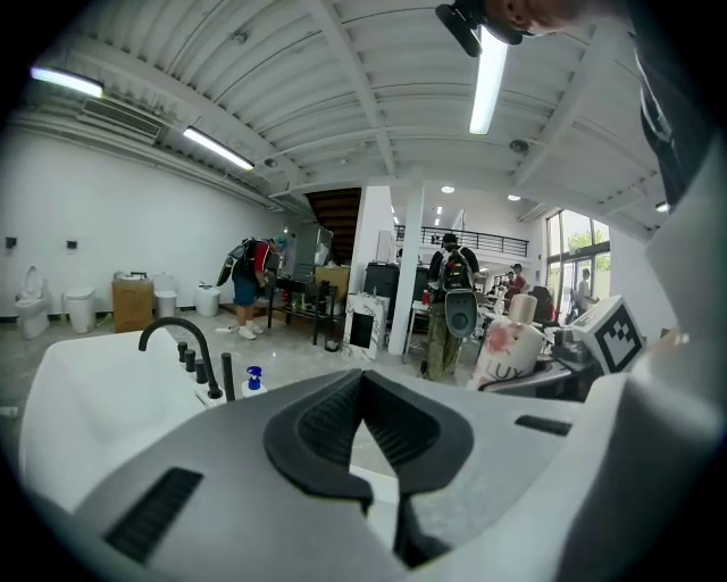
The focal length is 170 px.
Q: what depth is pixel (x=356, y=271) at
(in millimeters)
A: 2897 mm
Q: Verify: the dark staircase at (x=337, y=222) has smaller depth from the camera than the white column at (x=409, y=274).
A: Nope
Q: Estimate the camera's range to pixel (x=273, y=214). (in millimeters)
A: 4160 mm
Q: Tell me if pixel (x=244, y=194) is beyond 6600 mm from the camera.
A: Nope
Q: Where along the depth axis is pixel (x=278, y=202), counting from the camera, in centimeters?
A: 361.3 cm
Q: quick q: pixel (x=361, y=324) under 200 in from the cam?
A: Yep
